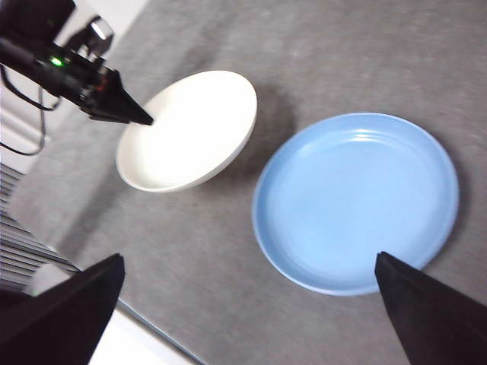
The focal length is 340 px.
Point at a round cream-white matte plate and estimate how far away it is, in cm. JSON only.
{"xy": [203, 114], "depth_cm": 47.7}
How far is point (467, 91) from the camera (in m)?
0.359
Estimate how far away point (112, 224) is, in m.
0.526
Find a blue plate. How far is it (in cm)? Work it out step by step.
Position in the image: (362, 184)
Edge pixels: (262, 250), (447, 155)
Apparent size = √((447 − 262)² + (250 − 155)²) = 208 px
Actual size ≈ 20.0 cm
Distance from the camera = focal length × actual size / apparent size = 340 × 20.0 / 208 = 32.7 cm
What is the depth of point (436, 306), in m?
0.087
